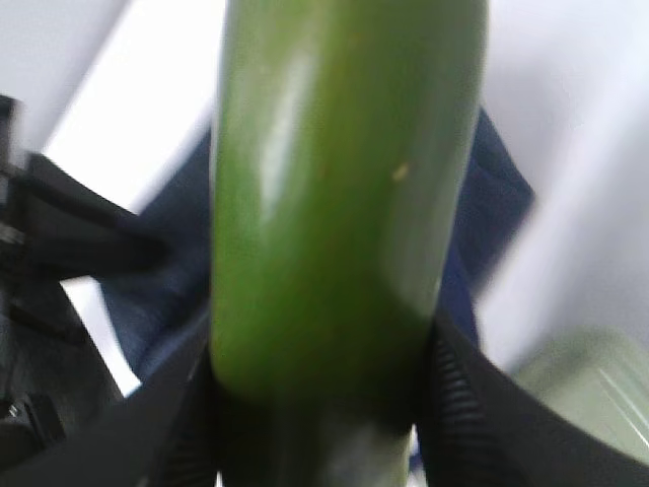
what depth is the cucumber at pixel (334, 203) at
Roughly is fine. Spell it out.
Seven centimetres
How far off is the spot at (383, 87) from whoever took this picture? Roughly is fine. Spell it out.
Seven centimetres
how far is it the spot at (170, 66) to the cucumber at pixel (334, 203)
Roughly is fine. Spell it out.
Sixty-six centimetres
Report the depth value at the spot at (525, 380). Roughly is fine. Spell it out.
Thirty-one centimetres
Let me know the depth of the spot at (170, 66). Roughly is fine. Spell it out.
Sixty-seven centimetres
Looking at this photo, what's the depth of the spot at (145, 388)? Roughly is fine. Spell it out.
Eight centimetres
